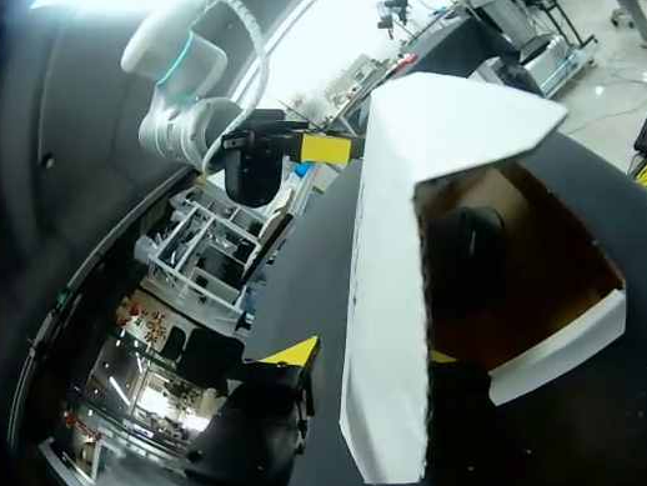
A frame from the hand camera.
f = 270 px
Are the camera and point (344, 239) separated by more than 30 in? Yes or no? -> no
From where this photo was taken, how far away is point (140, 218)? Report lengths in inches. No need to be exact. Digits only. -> 131
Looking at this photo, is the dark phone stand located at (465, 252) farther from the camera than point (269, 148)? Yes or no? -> no
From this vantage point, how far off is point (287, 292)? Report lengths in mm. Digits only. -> 538
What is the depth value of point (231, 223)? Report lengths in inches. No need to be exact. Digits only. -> 140
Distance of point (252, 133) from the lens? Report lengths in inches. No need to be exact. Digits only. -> 9
